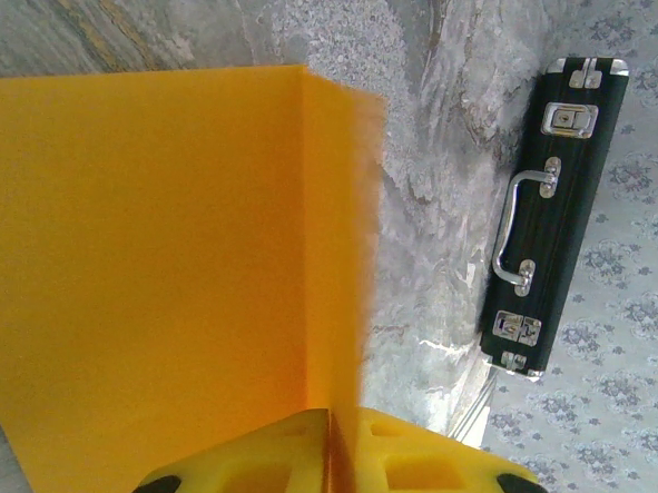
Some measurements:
1. Report fingertip-to-black case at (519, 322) range.
37.9 centimetres
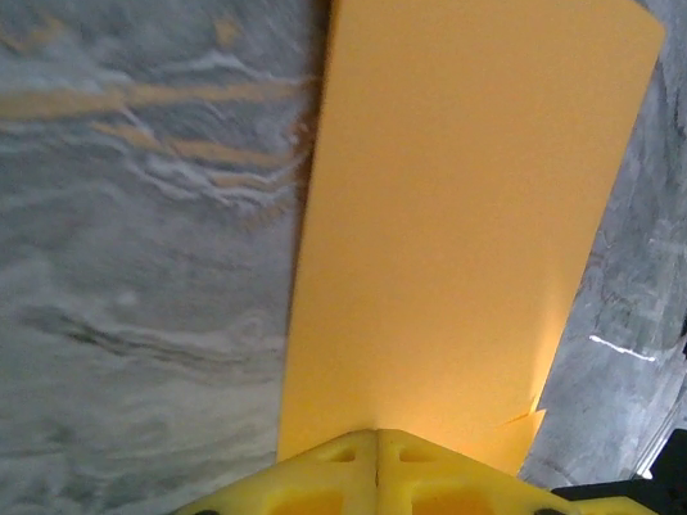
2. Report fingertip-to-paper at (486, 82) range.
7.0 centimetres
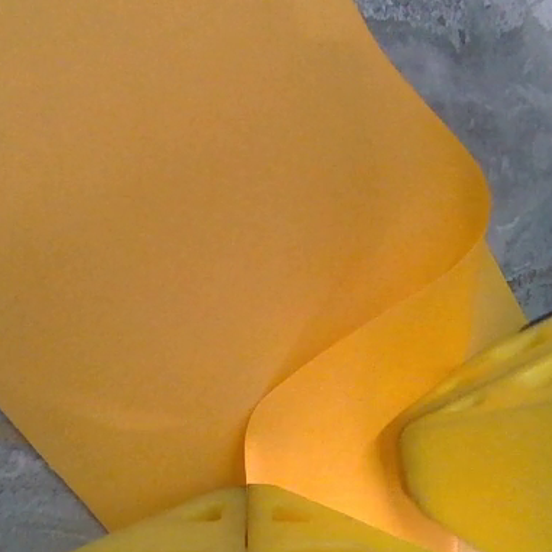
3. Report fingertip-to-paper sheet at (142, 180) range.
5.7 centimetres
